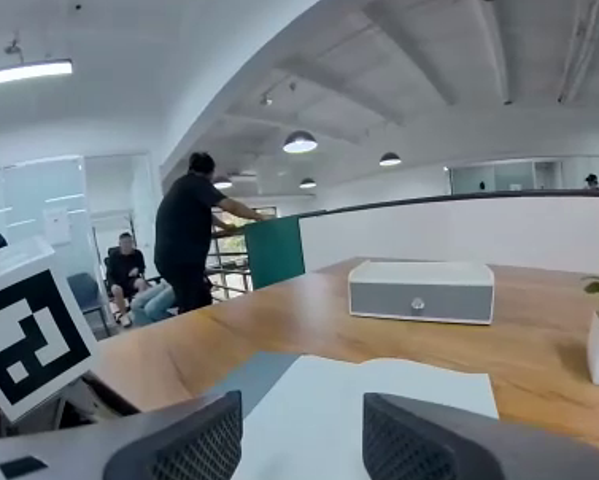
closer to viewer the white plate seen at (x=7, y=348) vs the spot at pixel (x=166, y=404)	no white plate in view
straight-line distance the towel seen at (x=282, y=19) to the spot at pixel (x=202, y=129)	not in the image
